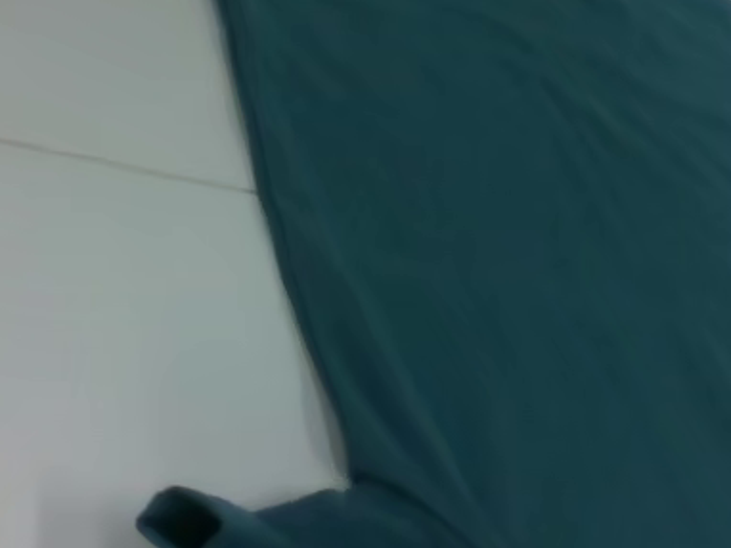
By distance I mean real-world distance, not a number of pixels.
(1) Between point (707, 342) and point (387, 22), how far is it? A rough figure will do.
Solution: 200 millimeters.
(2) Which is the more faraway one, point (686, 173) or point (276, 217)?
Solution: Point (686, 173).
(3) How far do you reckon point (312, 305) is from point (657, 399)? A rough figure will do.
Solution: 129 millimeters.
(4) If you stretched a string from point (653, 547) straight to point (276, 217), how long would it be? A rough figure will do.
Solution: 155 millimeters.
